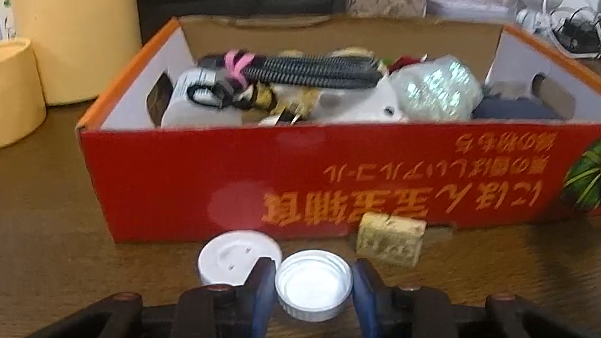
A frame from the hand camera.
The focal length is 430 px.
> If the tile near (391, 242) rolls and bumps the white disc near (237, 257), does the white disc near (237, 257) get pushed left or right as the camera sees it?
Left
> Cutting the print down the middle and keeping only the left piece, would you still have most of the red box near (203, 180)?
Yes
